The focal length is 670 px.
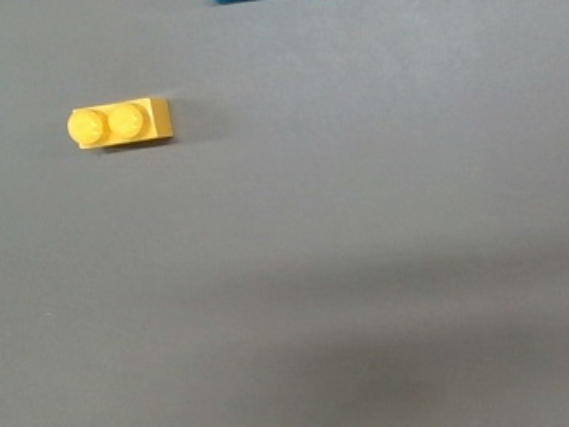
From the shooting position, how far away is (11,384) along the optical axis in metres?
0.626

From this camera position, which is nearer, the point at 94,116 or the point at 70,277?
the point at 94,116

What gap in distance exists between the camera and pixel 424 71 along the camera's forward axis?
52.4cm

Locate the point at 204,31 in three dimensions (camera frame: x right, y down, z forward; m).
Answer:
(-0.062, -0.146, 0.553)

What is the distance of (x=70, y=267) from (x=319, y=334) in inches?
8.60

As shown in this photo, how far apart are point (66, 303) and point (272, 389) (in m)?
0.190

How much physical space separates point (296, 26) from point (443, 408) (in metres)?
0.340

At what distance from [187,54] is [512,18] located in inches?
10.30

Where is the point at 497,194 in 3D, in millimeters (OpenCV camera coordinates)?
(172, -15, 526)

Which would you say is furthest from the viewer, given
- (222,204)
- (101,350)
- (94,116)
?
(101,350)

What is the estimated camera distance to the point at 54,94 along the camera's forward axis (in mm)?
583

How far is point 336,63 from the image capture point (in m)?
0.537

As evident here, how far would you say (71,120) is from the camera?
534 mm

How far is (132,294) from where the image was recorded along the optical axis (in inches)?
23.41

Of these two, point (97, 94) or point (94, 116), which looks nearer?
point (94, 116)

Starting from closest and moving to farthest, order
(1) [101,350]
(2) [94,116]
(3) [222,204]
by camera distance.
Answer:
(2) [94,116], (3) [222,204], (1) [101,350]

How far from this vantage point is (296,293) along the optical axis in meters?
0.568

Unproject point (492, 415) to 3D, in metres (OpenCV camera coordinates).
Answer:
(0.176, 0.173, 0.552)

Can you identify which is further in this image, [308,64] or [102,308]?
[102,308]

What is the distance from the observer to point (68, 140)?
0.586 m

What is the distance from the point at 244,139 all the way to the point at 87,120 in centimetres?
11.8

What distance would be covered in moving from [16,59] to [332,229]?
0.293 meters

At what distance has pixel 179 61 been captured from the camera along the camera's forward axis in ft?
1.836
